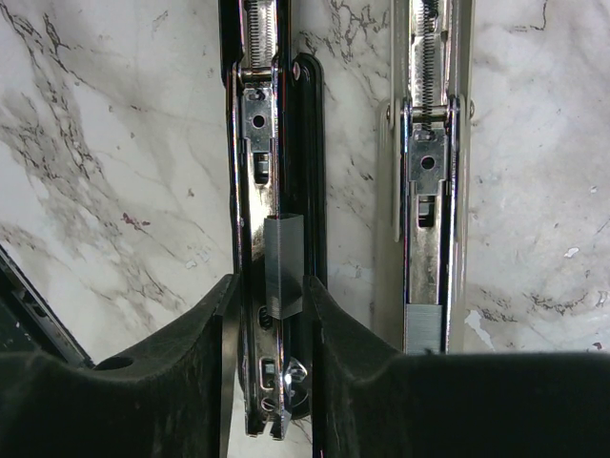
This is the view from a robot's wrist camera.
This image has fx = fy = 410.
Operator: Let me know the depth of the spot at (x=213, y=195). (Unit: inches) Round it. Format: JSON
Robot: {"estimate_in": 7}
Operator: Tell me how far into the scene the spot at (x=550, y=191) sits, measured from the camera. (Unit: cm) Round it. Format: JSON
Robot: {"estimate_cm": 15}
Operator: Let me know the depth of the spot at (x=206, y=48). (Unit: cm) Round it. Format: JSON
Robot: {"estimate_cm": 16}
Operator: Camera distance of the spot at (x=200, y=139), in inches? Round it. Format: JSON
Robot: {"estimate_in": 7}
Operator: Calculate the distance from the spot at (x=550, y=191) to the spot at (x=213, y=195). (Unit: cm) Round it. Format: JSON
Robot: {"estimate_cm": 13}
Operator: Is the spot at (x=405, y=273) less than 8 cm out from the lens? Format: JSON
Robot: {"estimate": false}
